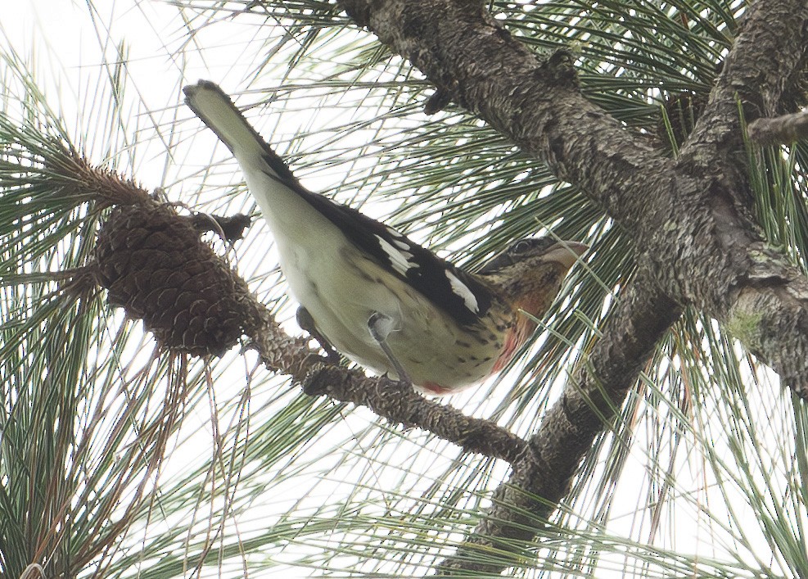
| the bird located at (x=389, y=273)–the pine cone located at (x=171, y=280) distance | 132 mm |
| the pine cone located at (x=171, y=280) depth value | 461 mm |
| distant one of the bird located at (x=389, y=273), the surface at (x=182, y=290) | the bird located at (x=389, y=273) |
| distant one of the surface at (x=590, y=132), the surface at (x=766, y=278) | the surface at (x=590, y=132) |
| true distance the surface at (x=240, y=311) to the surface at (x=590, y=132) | 144 mm |
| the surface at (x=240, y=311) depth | 476 mm |
